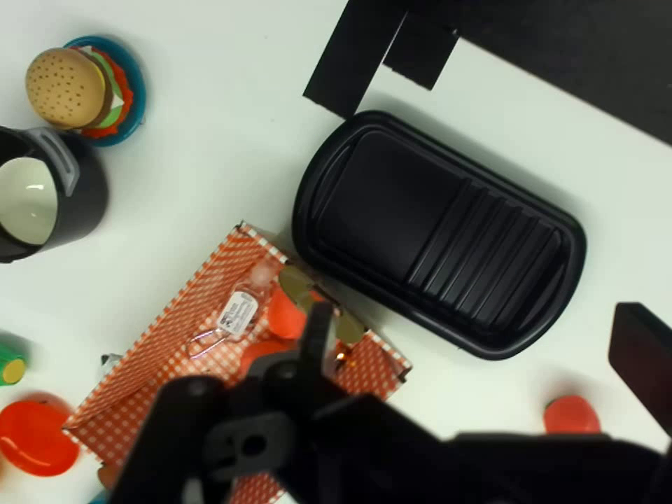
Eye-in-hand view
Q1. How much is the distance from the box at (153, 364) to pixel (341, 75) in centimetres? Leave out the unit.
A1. 32.6

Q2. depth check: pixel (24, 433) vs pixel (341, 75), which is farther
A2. pixel (24, 433)

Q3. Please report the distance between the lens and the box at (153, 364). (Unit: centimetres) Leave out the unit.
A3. 51.0

